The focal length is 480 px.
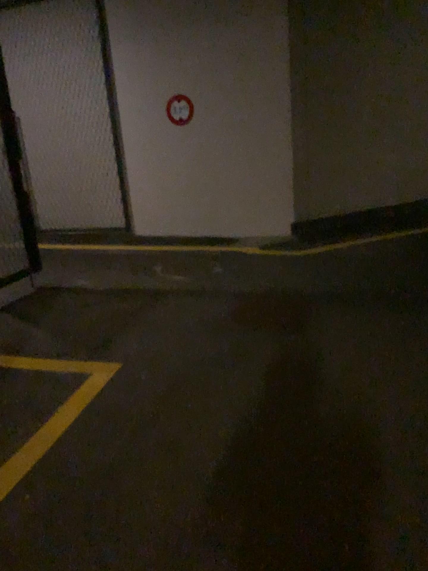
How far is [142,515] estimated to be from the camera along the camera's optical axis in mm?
1981

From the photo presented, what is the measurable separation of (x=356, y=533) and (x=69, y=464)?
1.35m

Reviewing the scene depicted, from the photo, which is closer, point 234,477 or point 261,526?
point 261,526

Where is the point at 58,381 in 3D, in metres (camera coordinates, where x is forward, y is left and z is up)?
(3.15, 1.02, -0.67)

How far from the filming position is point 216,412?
8.77 feet

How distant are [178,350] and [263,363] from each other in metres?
0.65

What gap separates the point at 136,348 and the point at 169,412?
94 cm

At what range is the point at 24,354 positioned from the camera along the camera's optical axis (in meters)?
3.57

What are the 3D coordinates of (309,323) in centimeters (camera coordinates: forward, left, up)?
(381, -77, -35)

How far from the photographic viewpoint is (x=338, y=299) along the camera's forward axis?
429 centimetres

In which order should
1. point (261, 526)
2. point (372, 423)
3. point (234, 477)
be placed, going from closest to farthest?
point (261, 526)
point (234, 477)
point (372, 423)

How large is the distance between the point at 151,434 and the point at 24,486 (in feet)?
2.11

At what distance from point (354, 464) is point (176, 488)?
2.68ft

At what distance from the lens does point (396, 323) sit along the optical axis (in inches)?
144

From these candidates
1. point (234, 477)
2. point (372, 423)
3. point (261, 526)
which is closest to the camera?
point (261, 526)

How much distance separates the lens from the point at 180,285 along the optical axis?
16.3ft

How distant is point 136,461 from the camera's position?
7.60 ft

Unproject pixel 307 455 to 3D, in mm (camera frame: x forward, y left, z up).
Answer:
(2275, -449, -833)

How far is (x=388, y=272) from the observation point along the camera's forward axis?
489 cm

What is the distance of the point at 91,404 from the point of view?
2.86 m

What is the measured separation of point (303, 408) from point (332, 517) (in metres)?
0.80
